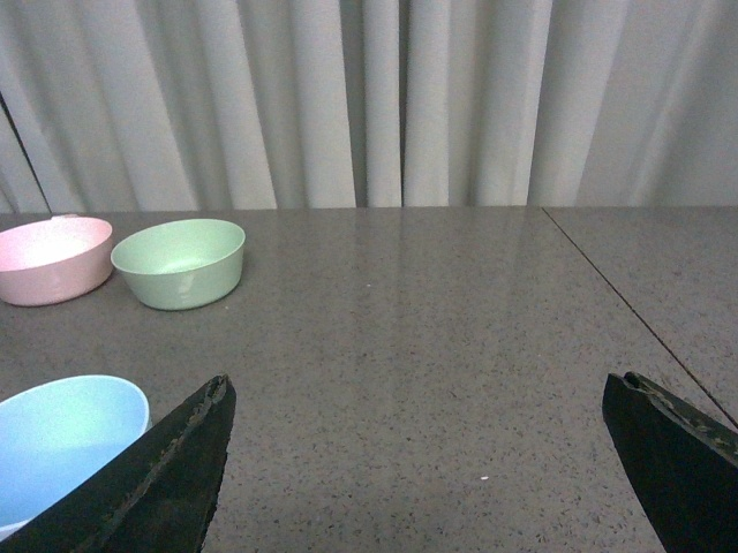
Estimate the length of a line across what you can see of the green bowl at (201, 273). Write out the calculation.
True span ≈ 9.9 cm
Opposite edges: (123, 274), (242, 255)
Apparent span = √((242 - 123)² + (274 - 255)²) = 121 px
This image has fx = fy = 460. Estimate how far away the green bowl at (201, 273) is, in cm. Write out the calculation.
Distance = focal length · true span / apparent span = 460 · 9.9 / 121 = 37.6 cm
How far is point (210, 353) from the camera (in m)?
0.355
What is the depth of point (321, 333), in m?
0.375
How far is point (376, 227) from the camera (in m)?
0.567
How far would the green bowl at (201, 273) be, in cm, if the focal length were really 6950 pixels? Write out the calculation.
Distance = focal length · true span / apparent span = 6950 · 9.9 / 121 = 568.6 cm
